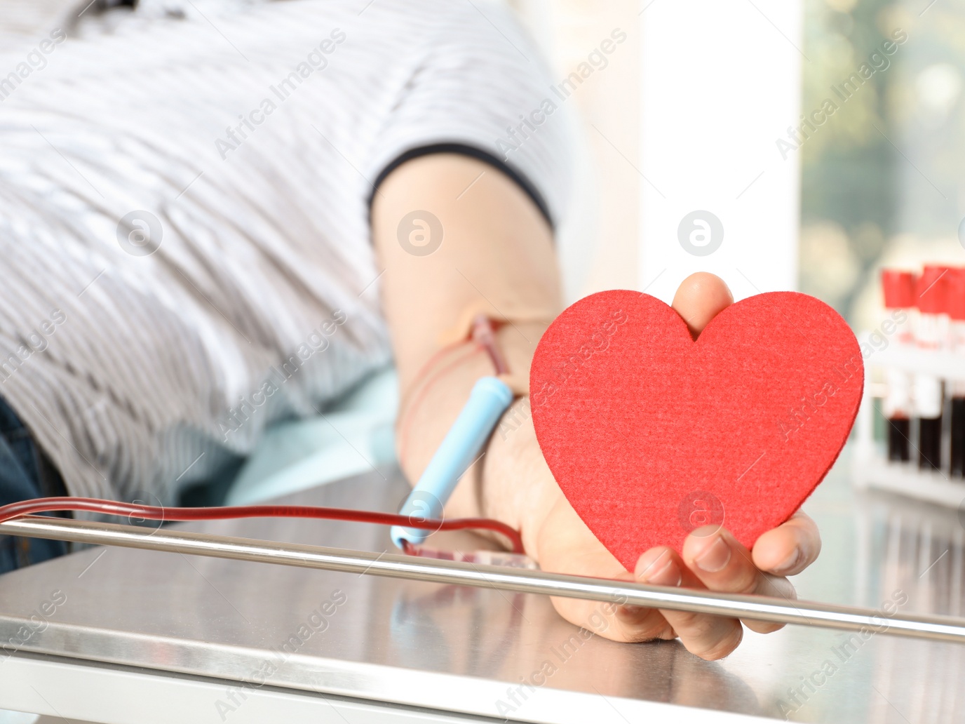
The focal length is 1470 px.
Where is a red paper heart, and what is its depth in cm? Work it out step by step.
Position in the image: (691, 414)
Opposite edges: (538, 434), (862, 389)
Span in pixels = √((862 − 538)² + (434 − 389)²) = 327 px
Real span ≈ 12.1 cm
Depth = focal length × real span ÷ span in pixels = 1470 × 12.1 ÷ 327 = 54.4 cm
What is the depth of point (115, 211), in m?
0.872
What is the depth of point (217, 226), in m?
0.913
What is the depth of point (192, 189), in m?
0.917
